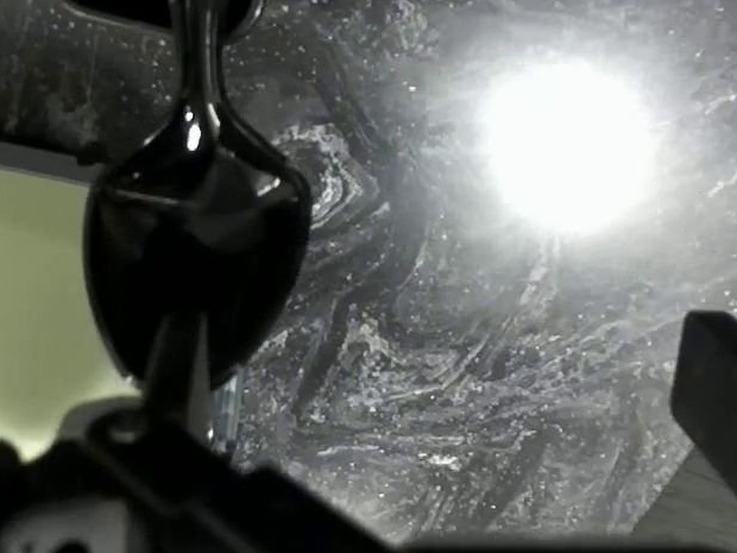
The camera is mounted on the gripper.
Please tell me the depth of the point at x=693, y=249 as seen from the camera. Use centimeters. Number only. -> 37.2
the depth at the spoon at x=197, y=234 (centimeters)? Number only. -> 21.0
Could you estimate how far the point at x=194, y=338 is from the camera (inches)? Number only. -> 5.6
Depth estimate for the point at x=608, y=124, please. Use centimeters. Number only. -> 34.7
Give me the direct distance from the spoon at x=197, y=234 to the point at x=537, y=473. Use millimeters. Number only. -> 283
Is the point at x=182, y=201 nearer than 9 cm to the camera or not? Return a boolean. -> false
